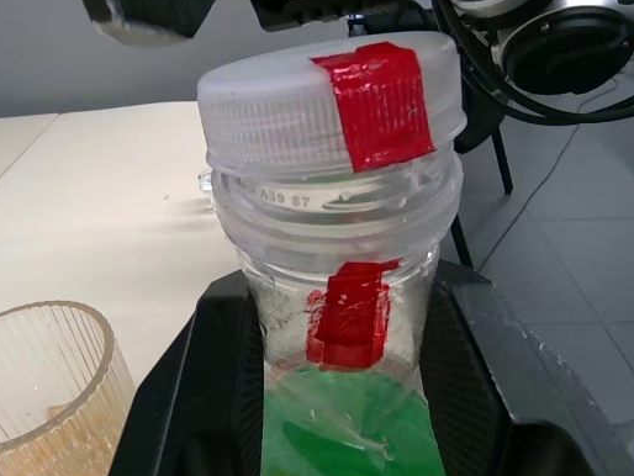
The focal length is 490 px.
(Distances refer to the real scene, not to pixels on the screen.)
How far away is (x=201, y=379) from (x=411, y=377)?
0.135 ft

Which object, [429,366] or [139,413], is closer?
[139,413]

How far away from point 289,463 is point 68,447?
3.78 inches

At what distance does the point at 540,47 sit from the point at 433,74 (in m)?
0.243

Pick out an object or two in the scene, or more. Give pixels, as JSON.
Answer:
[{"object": "ribbed glass", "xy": [12, 410]}]

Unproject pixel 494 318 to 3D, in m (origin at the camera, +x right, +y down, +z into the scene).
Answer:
(0.025, 0.011, 0.070)

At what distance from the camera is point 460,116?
0.222ft

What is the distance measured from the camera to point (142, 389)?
6.5cm

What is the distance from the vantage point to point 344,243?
0.067m

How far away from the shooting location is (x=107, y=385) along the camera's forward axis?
16.5cm

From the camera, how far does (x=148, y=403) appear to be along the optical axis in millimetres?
63

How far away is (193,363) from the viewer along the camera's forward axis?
67mm

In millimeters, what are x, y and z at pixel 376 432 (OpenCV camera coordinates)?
(11, 37, 93)

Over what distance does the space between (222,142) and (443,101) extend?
2.9 centimetres

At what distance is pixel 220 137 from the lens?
2.54 inches

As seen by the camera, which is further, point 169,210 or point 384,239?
point 169,210

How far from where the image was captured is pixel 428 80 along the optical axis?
61 mm
